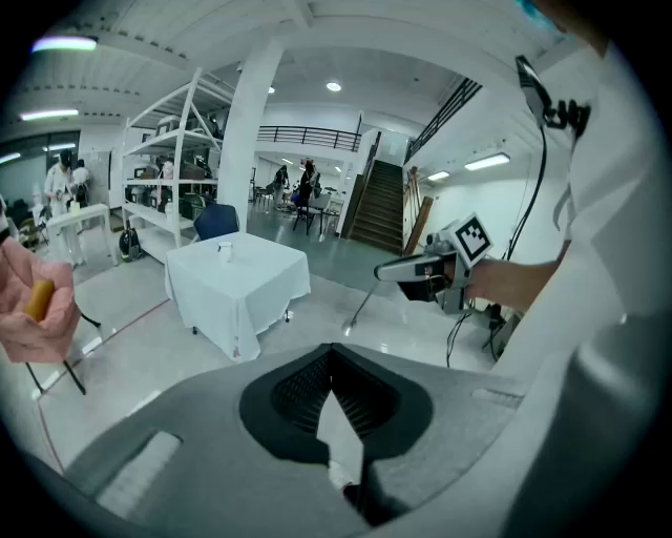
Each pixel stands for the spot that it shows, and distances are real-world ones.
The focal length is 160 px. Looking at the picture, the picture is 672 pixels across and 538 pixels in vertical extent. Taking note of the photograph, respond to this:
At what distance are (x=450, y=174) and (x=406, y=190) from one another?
1.412 metres

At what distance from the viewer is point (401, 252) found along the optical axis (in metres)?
3.318

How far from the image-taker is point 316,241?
281.8cm

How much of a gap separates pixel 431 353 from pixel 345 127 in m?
7.594

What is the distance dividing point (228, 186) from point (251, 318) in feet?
4.501

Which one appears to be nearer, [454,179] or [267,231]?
[267,231]

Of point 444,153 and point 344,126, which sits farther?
point 344,126

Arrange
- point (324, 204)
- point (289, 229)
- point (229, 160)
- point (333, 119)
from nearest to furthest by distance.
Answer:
point (229, 160)
point (324, 204)
point (289, 229)
point (333, 119)

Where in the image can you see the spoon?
[361, 305]

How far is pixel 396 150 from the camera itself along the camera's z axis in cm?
542.6

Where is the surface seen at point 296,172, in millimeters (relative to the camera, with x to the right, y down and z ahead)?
(-1485, -3675, 5588)

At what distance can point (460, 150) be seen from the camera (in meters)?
2.318

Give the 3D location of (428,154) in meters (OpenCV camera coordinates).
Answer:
(2.368, -2.814, 3.154)

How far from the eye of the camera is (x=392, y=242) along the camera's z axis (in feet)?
11.160

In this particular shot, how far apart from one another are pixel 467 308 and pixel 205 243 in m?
1.260

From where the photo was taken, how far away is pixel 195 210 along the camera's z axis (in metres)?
1.255

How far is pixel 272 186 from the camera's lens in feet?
16.217

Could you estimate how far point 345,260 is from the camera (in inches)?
94.32
